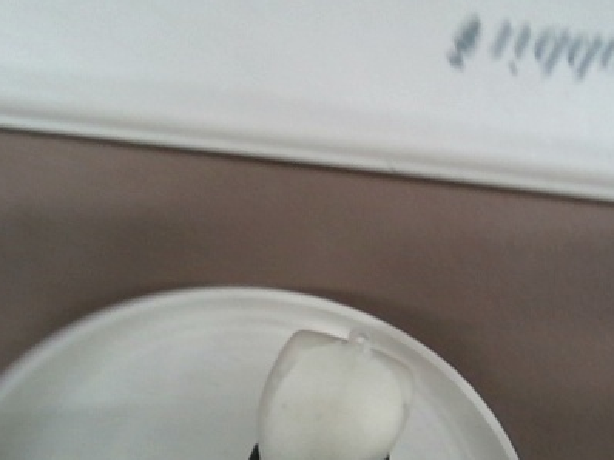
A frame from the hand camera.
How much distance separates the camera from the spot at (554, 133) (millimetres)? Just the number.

198

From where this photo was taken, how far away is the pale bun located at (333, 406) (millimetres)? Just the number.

136

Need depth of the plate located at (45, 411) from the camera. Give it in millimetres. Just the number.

199

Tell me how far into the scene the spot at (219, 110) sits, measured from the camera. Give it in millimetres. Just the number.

199

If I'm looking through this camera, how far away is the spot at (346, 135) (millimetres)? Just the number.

199

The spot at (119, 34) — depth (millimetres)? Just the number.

197

